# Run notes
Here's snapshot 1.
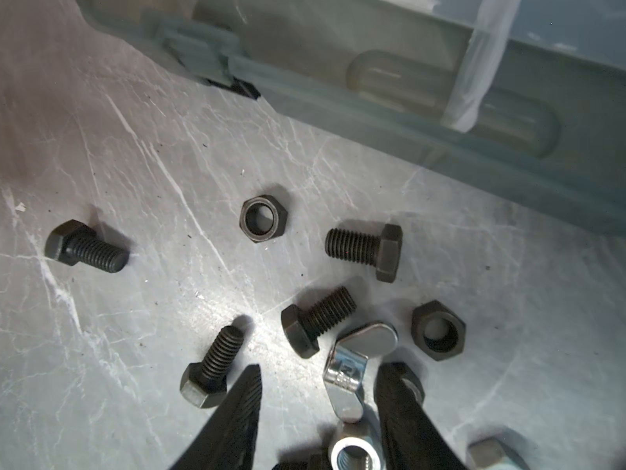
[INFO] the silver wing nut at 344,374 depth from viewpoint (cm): 12
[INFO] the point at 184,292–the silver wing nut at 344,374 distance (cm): 10
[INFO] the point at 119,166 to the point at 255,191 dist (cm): 9
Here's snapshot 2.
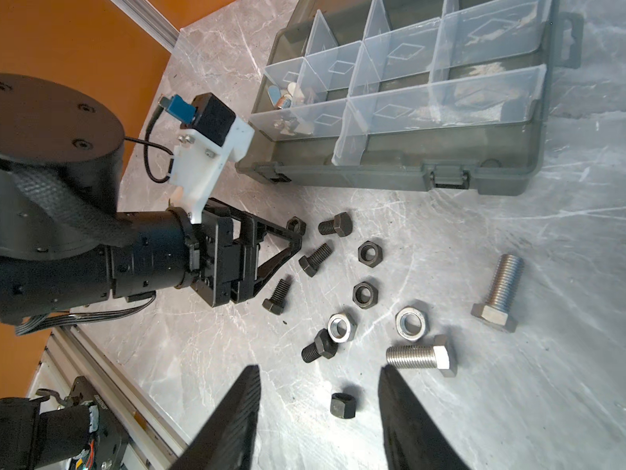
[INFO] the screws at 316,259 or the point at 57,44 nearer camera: screws at 316,259
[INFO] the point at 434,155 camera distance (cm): 25
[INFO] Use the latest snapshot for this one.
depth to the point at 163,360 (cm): 38
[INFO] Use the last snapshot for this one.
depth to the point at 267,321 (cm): 30
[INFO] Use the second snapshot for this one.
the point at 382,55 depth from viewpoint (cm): 26
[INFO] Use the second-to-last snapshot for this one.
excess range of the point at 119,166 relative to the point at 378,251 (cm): 5
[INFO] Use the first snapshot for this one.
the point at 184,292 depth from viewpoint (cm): 15
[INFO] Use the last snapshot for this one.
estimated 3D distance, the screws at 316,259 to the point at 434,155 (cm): 15
